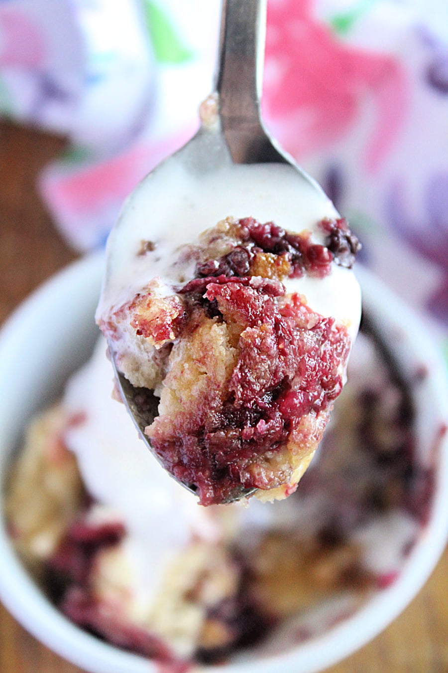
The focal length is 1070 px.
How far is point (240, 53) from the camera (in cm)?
18.3
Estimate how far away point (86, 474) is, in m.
0.217
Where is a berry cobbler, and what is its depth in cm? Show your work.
Location: (216, 550)
Edges: (15, 544), (428, 507)
Span in pixels = sqrt((428 - 15)^2 + (544 - 507)^2) = 415 px
Actual span: about 8.5 cm
Distance from the camera = focal length * actual span / span in pixels = 1070 * 8.5 / 415 = 21.9 cm
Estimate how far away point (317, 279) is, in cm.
17.6
